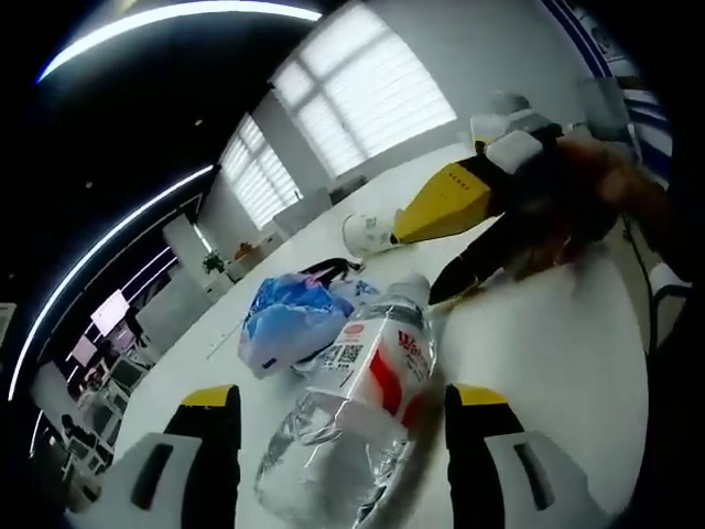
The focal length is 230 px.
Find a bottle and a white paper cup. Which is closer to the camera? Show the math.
Bottle: at (336, 452), depth ≈ 7.4 cm
White paper cup: at (366, 231), depth ≈ 32.5 cm
Compare the depths: 7.4 < 32.5
Closer: bottle
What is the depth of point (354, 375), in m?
0.100
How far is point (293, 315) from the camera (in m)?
0.190
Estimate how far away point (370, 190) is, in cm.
117.8
